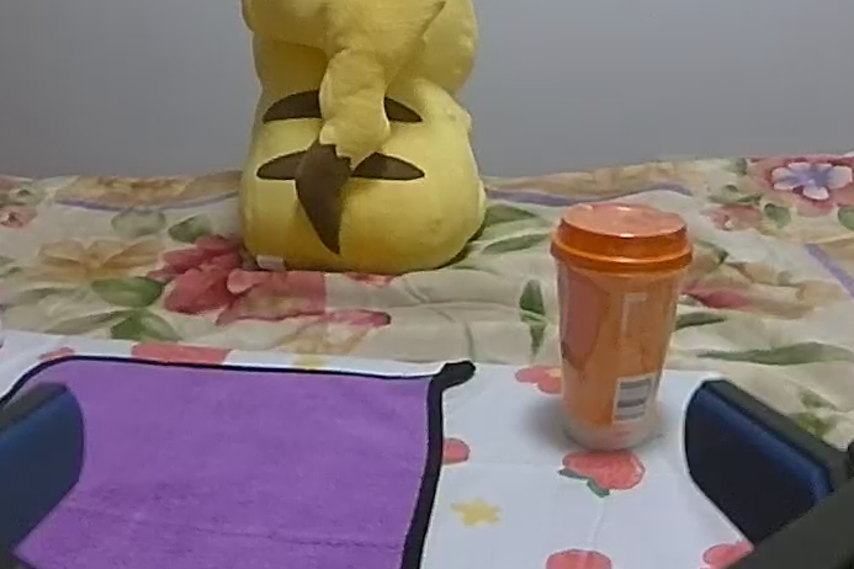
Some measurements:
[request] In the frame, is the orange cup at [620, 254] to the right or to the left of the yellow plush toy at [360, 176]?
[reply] right
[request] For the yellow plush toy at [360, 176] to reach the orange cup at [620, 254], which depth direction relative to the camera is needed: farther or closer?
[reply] closer
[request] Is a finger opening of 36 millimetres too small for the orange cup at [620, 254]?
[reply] yes
